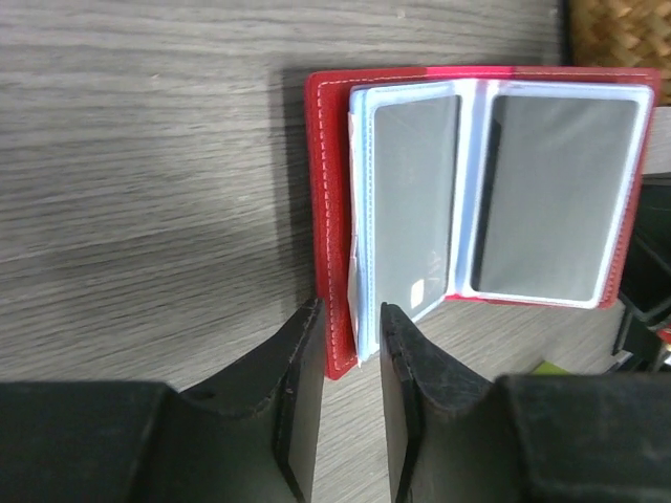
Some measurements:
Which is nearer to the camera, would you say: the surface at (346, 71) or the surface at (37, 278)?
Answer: the surface at (37, 278)
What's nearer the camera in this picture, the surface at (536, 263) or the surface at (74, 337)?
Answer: the surface at (74, 337)
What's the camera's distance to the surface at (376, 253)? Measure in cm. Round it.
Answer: about 16 cm
